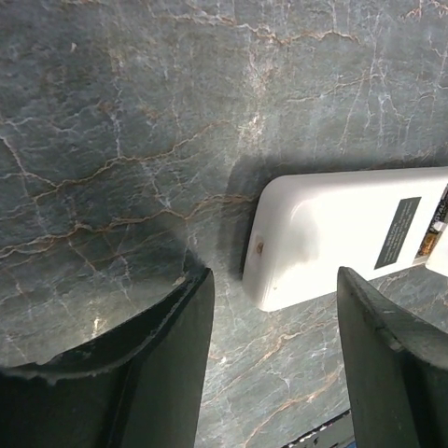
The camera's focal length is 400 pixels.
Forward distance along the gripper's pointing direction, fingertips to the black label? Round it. approximately 4 centimeters
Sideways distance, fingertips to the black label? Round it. 6 centimeters to the right
